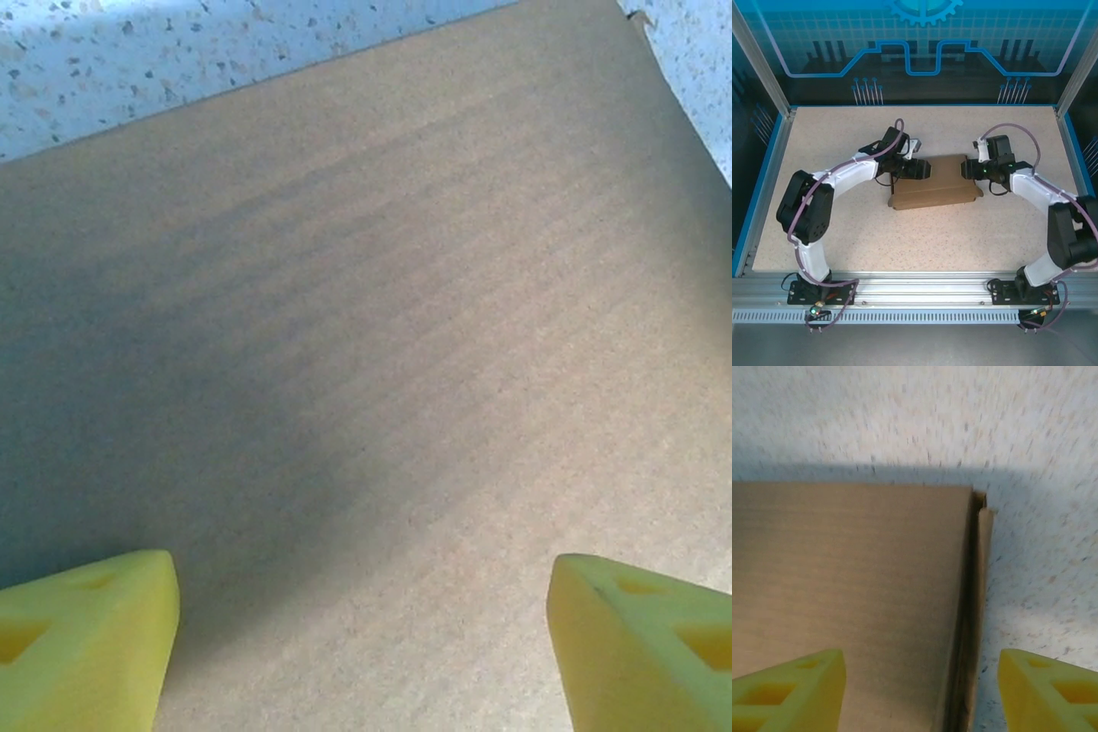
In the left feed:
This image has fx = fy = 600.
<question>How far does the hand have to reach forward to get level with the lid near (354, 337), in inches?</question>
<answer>1.8</answer>
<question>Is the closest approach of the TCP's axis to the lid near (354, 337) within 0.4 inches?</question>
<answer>no</answer>
